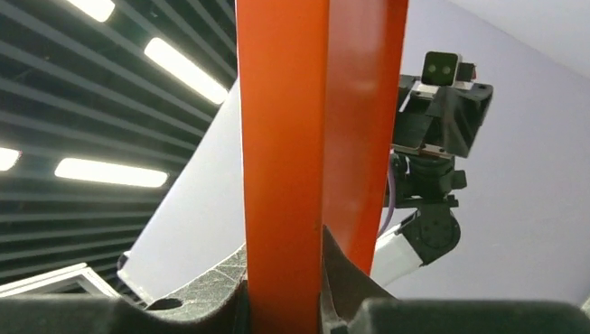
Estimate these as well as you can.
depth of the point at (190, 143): 11.7ft.
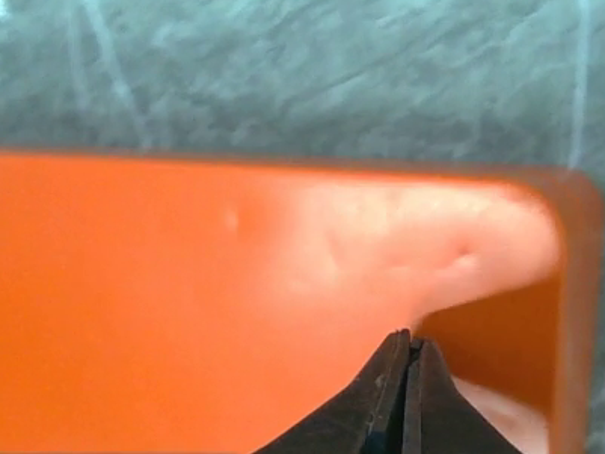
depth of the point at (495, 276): 0.5ft.
